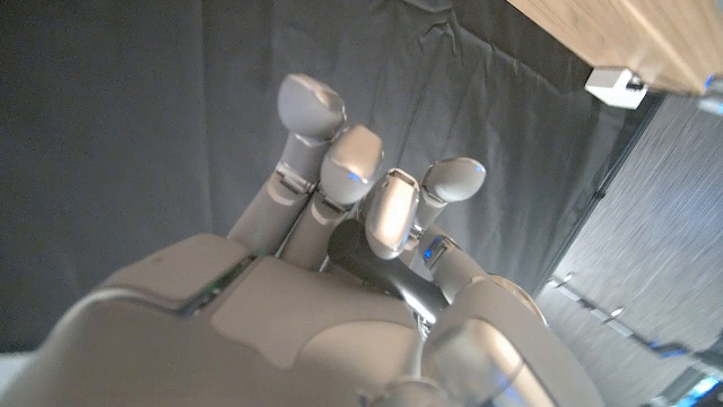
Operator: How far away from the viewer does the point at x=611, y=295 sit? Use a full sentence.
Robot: The camera depth at the point at x=611, y=295 is 154.6 centimetres.
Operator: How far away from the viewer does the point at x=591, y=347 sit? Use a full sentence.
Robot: The camera depth at the point at x=591, y=347 is 162.9 centimetres.
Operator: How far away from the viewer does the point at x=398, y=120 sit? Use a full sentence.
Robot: The camera depth at the point at x=398, y=120 is 53.2 centimetres.
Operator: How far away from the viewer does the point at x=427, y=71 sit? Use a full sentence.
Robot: The camera depth at the point at x=427, y=71 is 50.5 centimetres.
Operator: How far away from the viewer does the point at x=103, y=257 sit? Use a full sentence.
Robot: The camera depth at the point at x=103, y=257 is 47.8 centimetres.
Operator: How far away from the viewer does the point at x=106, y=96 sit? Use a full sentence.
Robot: The camera depth at the point at x=106, y=96 is 37.7 centimetres.
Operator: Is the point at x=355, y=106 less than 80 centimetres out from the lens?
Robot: Yep
